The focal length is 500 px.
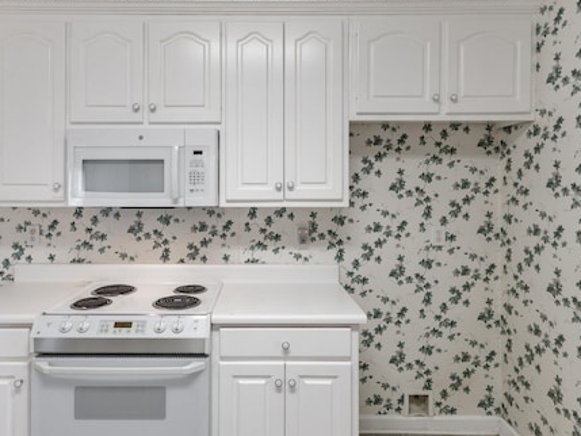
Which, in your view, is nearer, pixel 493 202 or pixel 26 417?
pixel 26 417

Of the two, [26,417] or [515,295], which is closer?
[26,417]

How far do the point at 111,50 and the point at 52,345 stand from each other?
1397 millimetres

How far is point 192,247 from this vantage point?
2.80m

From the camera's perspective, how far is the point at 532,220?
2540 mm

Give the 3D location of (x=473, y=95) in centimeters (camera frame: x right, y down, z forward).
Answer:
(90, -61, 248)

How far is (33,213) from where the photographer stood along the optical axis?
274 cm

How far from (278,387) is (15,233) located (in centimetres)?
175

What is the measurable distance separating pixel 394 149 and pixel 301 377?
4.59 feet

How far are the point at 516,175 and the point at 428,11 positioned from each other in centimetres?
98

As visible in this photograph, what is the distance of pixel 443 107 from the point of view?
8.12 feet

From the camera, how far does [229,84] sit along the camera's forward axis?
241cm

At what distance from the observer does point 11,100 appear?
7.73 feet

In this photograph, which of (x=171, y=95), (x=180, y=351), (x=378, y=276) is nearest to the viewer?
(x=180, y=351)

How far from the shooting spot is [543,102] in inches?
95.1

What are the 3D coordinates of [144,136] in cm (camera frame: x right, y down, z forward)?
(-71, -40, 238)

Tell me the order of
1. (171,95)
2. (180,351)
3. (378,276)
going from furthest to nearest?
1. (378,276)
2. (171,95)
3. (180,351)

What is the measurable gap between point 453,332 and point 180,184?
176 cm

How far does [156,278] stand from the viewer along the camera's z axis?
8.96 ft

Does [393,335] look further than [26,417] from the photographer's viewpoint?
Yes

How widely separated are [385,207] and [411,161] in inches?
11.8

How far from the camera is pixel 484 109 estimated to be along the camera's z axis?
97.9 inches

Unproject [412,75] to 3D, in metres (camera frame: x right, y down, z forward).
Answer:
(0.60, -0.70, 2.45)
